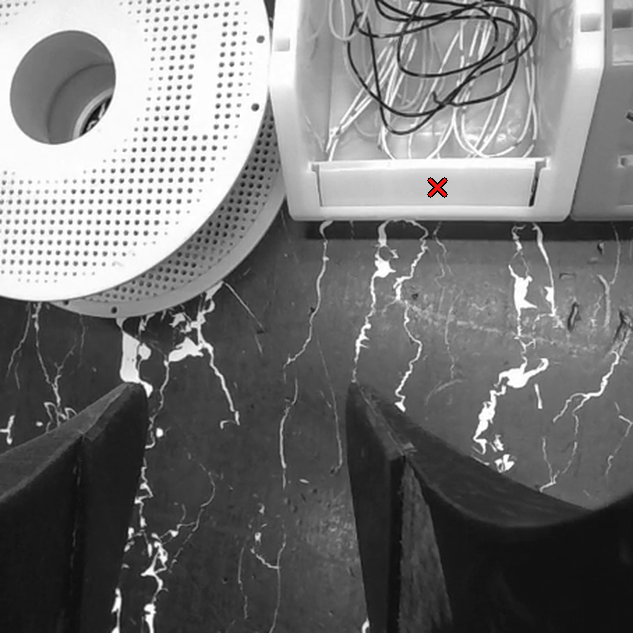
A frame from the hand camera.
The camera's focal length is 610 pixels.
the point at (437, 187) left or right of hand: right
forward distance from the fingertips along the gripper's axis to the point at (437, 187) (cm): 13
